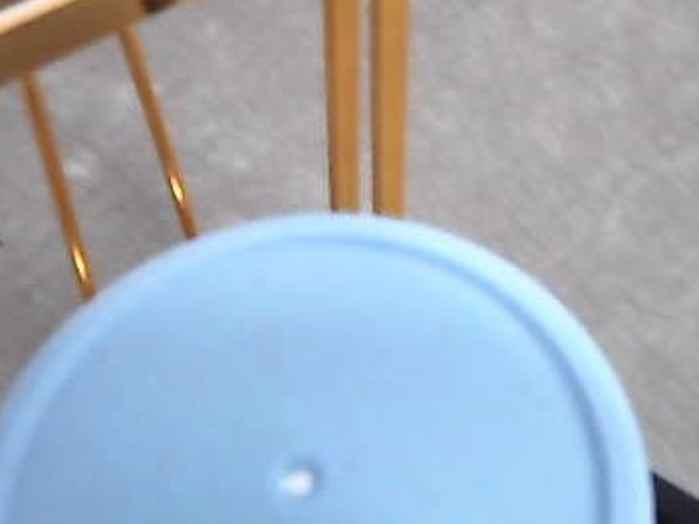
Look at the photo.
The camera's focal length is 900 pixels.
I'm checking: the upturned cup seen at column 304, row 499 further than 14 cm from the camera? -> no
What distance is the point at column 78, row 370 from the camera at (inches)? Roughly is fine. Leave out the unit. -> 3
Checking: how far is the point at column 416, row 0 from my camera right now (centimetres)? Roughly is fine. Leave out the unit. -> 38
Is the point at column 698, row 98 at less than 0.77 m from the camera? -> yes
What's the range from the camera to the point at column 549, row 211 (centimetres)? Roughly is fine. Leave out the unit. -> 30
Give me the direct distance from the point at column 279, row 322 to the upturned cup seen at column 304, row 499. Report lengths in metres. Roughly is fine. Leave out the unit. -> 0.02
